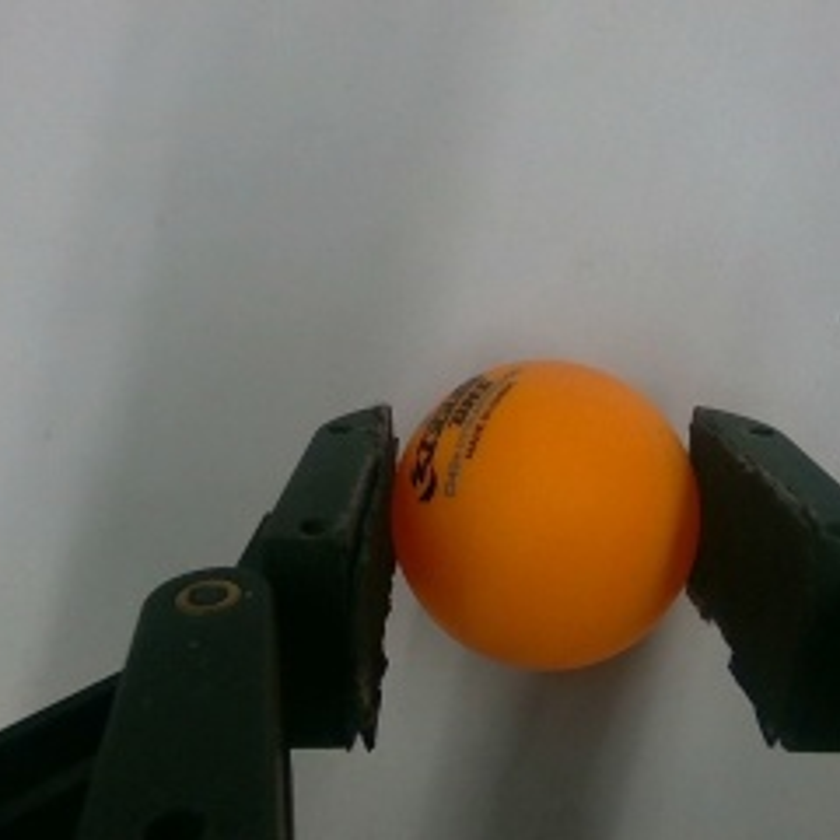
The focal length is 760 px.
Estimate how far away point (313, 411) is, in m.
0.133
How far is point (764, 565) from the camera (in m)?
0.076
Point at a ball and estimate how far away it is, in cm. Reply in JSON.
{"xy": [544, 512], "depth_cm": 7.5}
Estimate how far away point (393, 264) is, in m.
0.131
